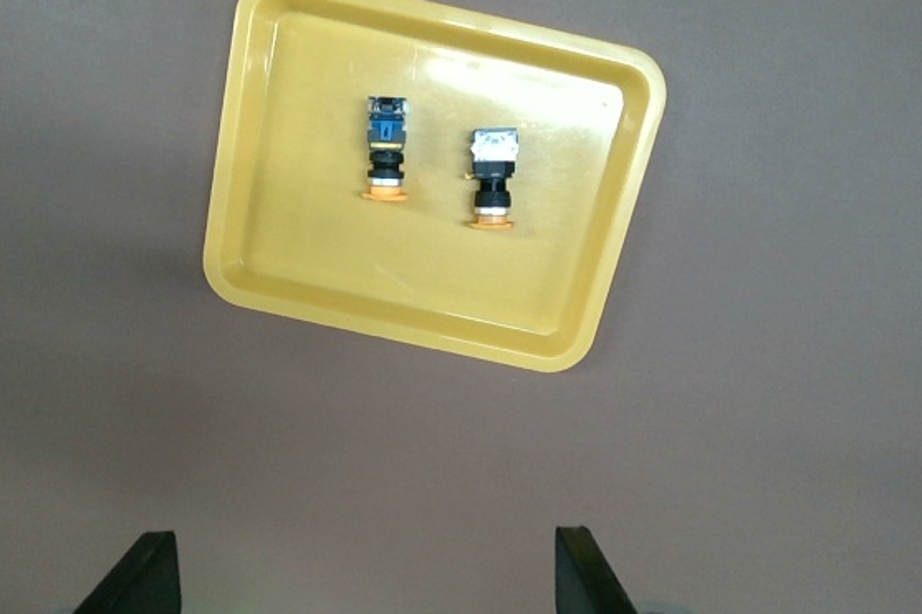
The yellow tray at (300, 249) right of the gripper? no
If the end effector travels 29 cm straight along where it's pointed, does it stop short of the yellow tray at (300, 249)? yes
